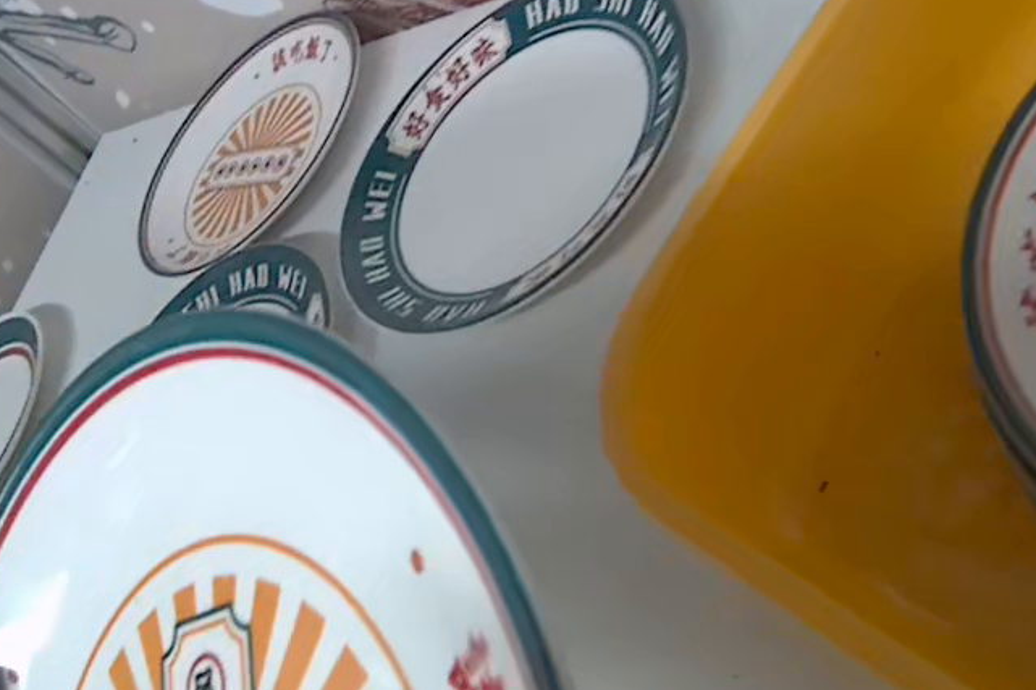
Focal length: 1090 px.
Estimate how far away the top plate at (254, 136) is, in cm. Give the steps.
True size: about 17.8 cm
Opposite edges: (156, 272), (342, 18)
Apparent size = sqrt((342 - 156)^2 + (272 - 18)^2) = 315 px
Depth = focal length * true size / apparent size = 1090 * 17.8 / 315 = 61.6 cm
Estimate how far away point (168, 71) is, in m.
0.782
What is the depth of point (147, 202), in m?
0.688
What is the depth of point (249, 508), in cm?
18.1
